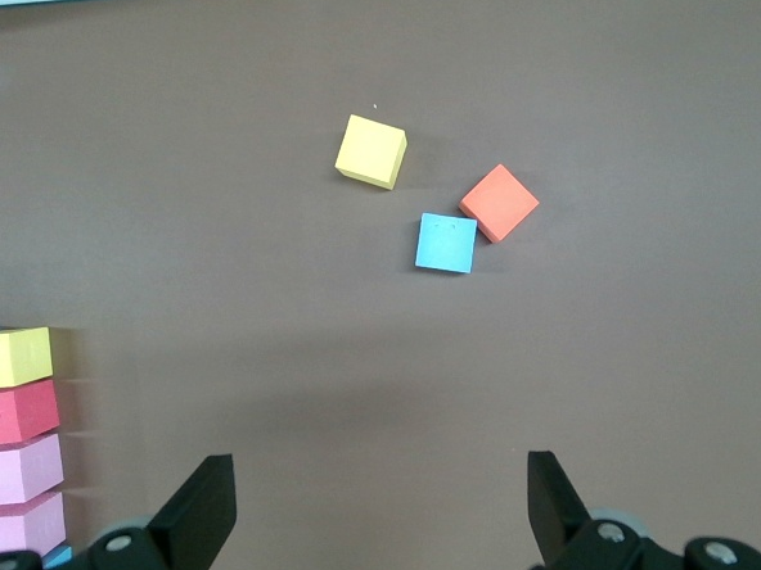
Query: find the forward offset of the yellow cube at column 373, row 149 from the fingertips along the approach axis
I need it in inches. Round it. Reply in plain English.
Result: The axial distance from the jaws to the yellow cube at column 373, row 149 is 16 in.
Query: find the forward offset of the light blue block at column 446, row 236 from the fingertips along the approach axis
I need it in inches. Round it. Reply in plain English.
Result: The axial distance from the jaws to the light blue block at column 446, row 236 is 15 in.
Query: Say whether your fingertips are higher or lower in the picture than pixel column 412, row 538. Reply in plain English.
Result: In the picture, the fingertips appear higher than pixel column 412, row 538.
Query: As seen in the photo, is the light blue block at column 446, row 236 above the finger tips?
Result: Yes.
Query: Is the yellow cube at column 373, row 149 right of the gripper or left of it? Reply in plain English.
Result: To bring the tool in line with the yellow cube at column 373, row 149, nudge it left.
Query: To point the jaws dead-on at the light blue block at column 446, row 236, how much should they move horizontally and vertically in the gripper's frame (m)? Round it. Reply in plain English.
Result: Aligning the claw with the light blue block at column 446, row 236 in the gripper frame takes 0.05 m right and 0.06 m up.
